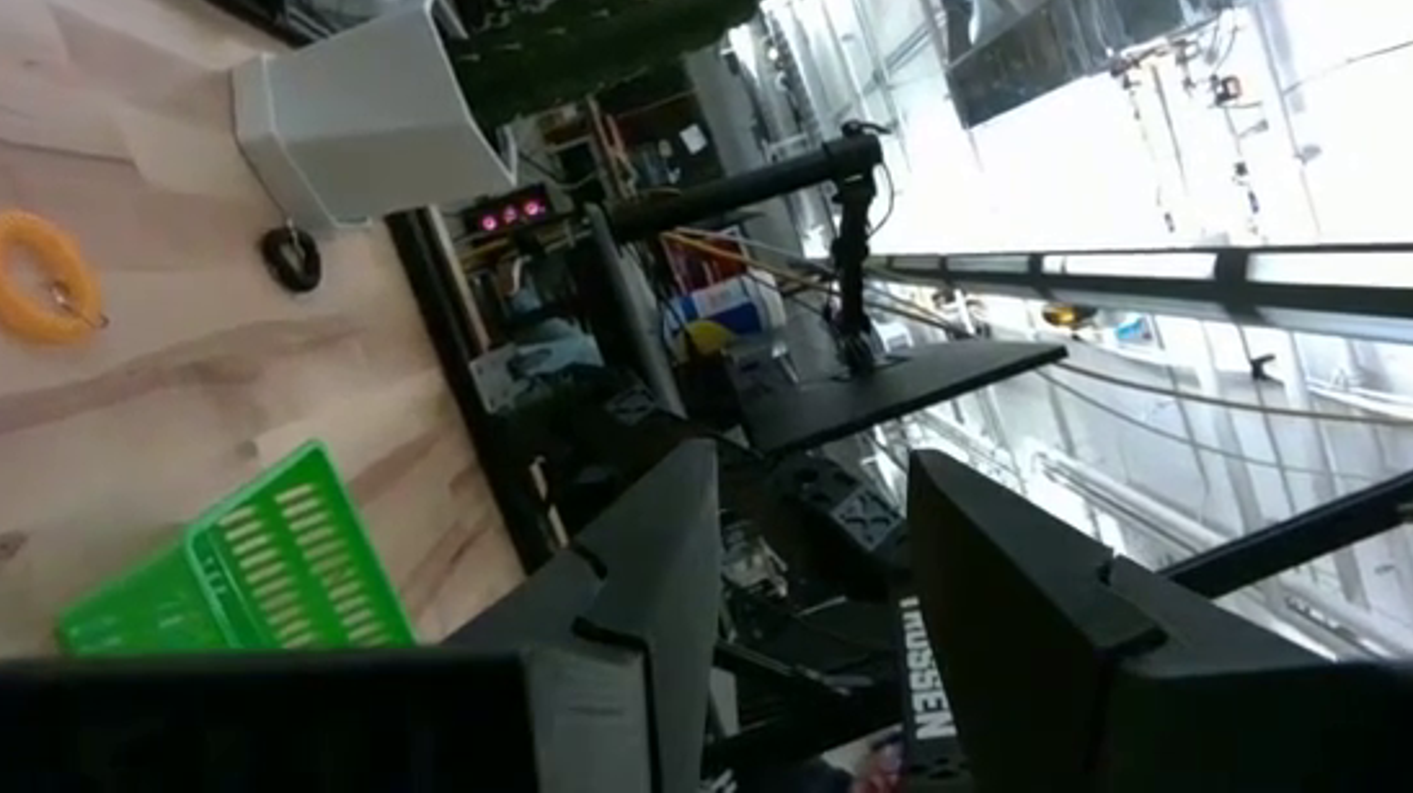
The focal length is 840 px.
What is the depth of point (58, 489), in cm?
30.6
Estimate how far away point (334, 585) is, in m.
0.387
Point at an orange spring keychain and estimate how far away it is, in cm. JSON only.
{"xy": [60, 324], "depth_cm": 32.9}
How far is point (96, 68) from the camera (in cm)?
41.2
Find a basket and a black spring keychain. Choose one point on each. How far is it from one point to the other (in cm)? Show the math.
Basket: at (267, 582), depth ≈ 37.2 cm
Black spring keychain: at (290, 254), depth ≈ 53.4 cm
Difference in the image plane ≈ 18.1 cm
Depth difference = 53.4 - 37.2 = 16.2 cm
Total distance = sqrt(difference in the image plane^2 + depth difference^2) = sqrt(18.1^2 + 16.2^2) = 24.3 cm
